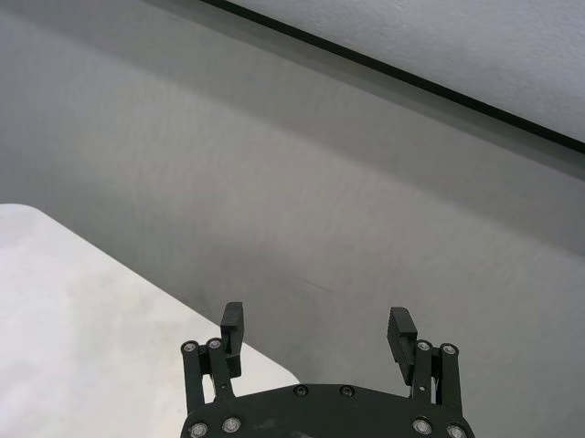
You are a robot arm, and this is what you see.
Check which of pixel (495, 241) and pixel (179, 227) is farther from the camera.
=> pixel (179, 227)
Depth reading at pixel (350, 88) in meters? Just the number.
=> 0.472
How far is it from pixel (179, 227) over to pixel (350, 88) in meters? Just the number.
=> 0.381
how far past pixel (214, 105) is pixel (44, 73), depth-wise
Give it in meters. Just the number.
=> 0.098
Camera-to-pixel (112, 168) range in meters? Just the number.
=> 0.662
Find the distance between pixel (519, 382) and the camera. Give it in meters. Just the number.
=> 0.524
